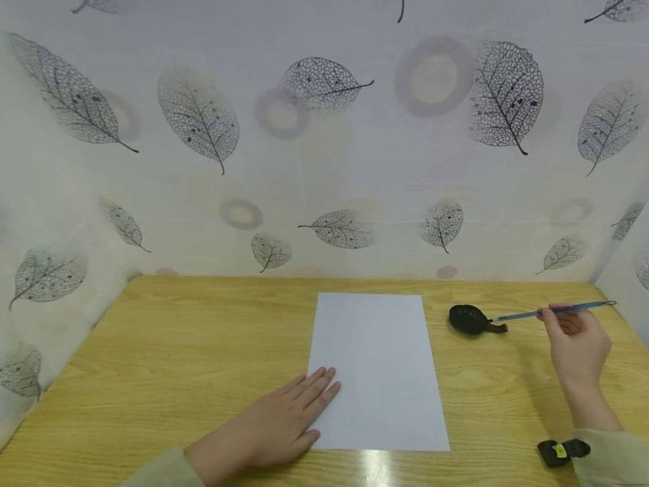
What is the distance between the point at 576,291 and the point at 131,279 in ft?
3.025

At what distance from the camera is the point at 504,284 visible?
0.648m

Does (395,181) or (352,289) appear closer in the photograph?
(395,181)

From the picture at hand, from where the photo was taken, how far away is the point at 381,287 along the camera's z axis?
0.665m

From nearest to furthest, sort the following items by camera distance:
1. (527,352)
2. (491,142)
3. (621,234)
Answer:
(491,142) → (527,352) → (621,234)

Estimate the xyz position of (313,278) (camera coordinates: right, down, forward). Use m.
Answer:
(-0.022, 0.081, 0.669)

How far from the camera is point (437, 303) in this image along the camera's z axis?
2.029 feet

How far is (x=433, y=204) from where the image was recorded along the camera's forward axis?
0.538 m

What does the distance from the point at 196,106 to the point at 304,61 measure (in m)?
0.162

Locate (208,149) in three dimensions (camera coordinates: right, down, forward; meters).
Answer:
(-0.172, -0.155, 0.496)

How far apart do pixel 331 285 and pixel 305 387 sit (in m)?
0.233

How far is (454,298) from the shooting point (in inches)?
24.62

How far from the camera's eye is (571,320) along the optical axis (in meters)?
0.447

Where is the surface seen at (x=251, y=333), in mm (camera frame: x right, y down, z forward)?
(-129, 178, 589)

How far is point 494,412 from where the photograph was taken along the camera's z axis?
456mm

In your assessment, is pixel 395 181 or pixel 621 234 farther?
pixel 621 234

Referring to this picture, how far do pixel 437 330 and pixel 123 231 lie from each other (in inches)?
23.95

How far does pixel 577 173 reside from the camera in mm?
474

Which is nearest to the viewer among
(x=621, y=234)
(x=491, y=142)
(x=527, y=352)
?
(x=491, y=142)

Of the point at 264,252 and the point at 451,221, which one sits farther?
the point at 264,252

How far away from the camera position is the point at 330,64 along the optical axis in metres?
0.402

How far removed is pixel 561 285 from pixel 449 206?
351 millimetres

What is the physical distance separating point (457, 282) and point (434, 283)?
0.050 meters
